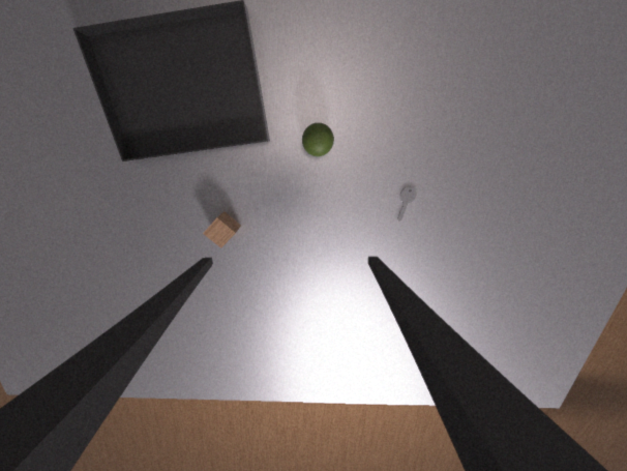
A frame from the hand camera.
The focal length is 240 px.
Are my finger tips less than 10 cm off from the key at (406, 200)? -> No.
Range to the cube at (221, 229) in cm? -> 32.7 cm.
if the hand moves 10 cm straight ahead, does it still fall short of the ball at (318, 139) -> Yes.
